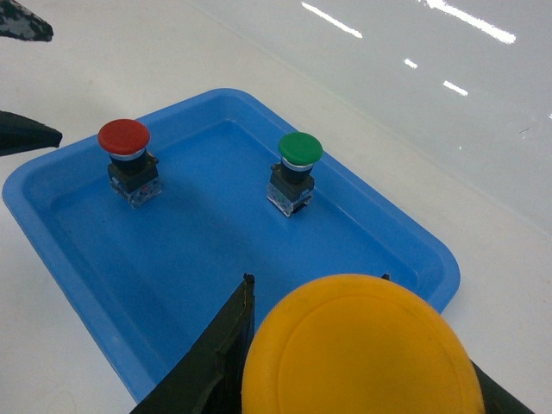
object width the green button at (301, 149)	3.7 centimeters
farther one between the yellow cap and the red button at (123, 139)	the red button
